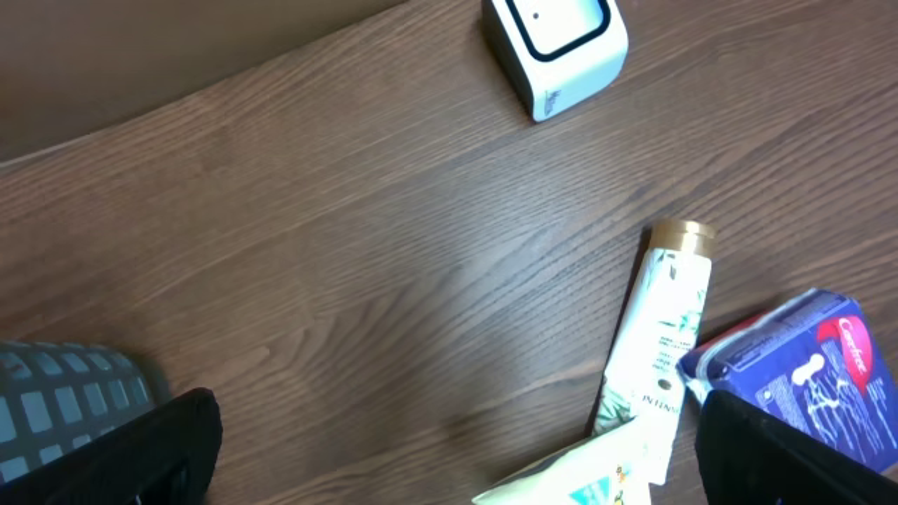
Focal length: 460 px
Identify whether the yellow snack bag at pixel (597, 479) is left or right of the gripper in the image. right
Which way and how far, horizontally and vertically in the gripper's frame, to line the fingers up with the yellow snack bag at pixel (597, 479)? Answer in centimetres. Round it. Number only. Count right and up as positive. (10, -21)
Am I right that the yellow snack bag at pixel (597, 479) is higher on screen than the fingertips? no
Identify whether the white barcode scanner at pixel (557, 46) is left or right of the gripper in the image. right
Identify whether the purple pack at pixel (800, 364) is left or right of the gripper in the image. right
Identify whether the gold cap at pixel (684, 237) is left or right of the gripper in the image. right
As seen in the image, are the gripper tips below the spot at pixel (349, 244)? yes
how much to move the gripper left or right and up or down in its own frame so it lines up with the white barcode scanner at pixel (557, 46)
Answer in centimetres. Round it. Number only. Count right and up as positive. (8, 6)
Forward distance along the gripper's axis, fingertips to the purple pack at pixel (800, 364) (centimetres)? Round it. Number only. 17
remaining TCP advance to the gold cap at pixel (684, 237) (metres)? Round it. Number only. 0.26
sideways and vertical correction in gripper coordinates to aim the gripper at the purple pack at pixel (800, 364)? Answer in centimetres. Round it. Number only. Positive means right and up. (24, -13)
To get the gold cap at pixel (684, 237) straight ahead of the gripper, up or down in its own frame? down
